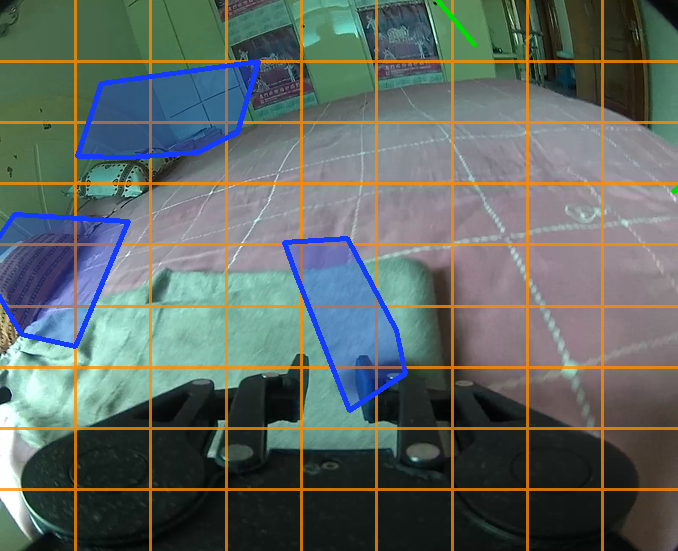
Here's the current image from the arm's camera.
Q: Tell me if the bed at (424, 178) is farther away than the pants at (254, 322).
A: Yes.
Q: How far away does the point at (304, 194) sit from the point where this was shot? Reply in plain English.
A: About 46.1 cm from the camera.
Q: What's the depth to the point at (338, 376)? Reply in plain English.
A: That's 19.2 cm.
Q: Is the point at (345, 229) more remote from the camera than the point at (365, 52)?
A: No.
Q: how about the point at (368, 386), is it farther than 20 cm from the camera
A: No.
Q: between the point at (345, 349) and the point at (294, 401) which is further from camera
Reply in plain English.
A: The point at (345, 349) sits farther back.
